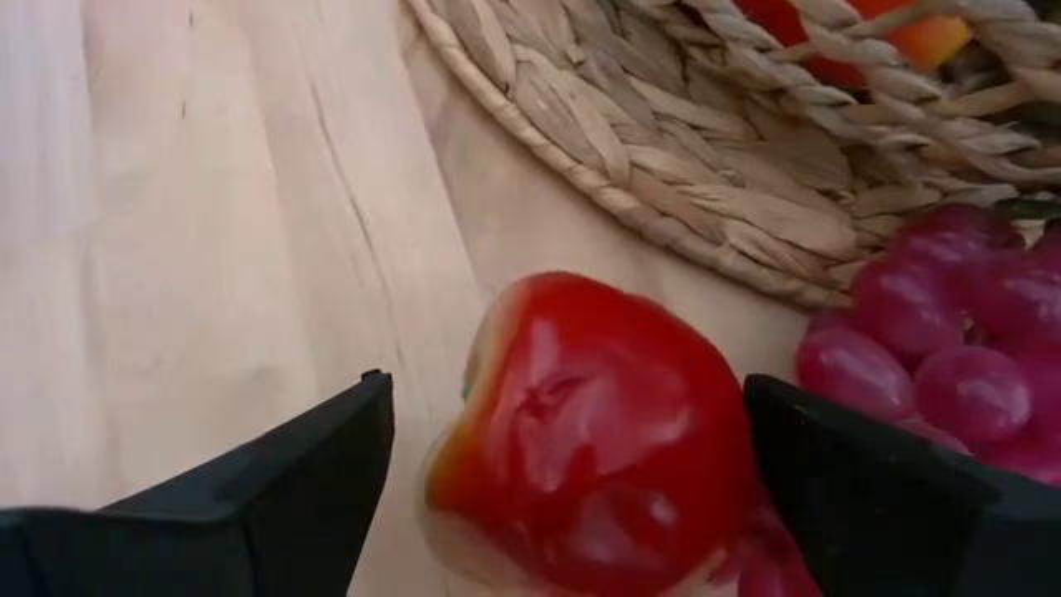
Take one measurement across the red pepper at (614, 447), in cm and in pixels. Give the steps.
Actual size ≈ 5.2 cm
Opposite edges: (473, 392), (752, 501)
Size in pixels = √((752 - 473)² + (501 - 392)²) = 300 px
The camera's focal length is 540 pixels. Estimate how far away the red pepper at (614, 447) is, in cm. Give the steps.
Depth = focal length · actual size / size in pixels = 540 · 5.2 / 300 = 9.4 cm
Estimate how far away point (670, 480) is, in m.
0.087
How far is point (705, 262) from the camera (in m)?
0.153
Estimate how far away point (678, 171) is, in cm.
15.4
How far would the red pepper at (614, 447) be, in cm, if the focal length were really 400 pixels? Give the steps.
Depth = focal length · actual size / size in pixels = 400 · 5.2 / 300 = 6.9 cm
